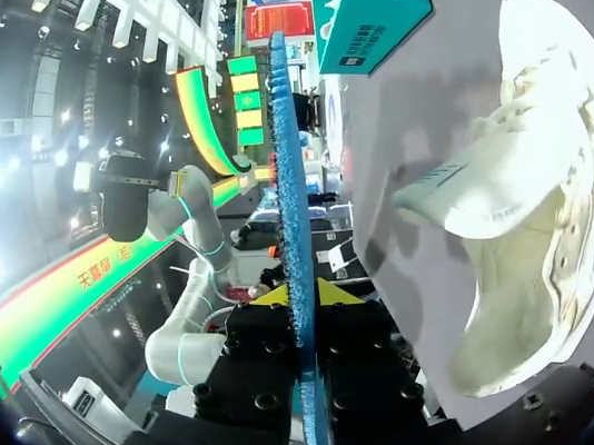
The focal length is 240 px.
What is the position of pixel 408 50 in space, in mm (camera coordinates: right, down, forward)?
(196, -297, 298)

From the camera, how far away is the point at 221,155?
754.0 centimetres

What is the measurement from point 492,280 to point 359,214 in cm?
72.3

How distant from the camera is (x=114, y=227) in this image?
243 millimetres

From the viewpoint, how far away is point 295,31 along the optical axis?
5598 millimetres

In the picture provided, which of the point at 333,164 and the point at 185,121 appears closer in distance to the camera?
the point at 333,164

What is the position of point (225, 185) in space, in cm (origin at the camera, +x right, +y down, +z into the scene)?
(-255.1, -128.0, 804.0)

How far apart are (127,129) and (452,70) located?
6.694 metres

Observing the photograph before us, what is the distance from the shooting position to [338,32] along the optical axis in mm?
302

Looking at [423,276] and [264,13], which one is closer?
[423,276]

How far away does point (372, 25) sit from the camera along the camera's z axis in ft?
0.871

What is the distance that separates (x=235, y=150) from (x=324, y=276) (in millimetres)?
6934

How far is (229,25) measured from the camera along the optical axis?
630.1 centimetres

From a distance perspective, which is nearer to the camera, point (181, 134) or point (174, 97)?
point (174, 97)

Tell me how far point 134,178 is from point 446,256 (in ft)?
1.451

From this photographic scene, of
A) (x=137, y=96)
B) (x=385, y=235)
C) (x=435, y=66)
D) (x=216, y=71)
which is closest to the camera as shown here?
(x=435, y=66)

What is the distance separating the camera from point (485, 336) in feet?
0.638

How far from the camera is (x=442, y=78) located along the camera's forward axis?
0.773 feet

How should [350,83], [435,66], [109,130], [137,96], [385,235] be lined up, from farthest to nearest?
[137,96] → [109,130] → [350,83] → [385,235] → [435,66]

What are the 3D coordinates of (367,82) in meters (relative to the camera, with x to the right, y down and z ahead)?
(0.196, -0.384, 0.552)

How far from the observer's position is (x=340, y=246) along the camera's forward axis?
237.3cm

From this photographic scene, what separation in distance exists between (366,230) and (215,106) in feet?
26.762

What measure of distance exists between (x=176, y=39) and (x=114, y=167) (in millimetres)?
8231
